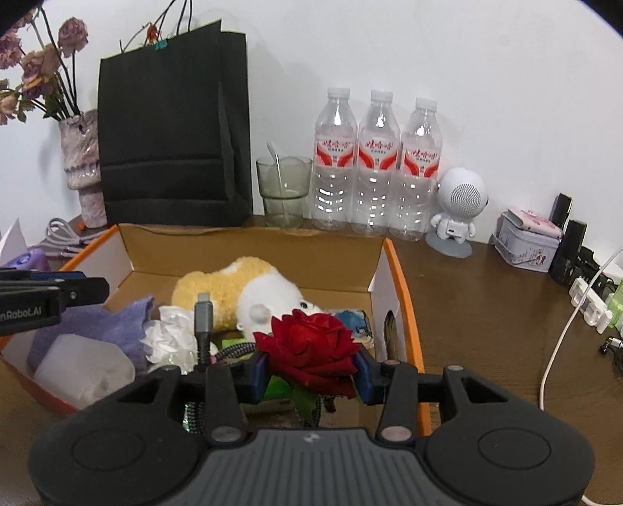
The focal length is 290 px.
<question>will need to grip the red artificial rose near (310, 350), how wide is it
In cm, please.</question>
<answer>4.2</answer>
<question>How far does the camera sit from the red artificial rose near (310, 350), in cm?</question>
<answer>12.0</answer>
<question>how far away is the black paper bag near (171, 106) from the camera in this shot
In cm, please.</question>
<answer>32.0</answer>
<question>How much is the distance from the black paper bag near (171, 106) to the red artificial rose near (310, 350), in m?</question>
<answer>0.394</answer>
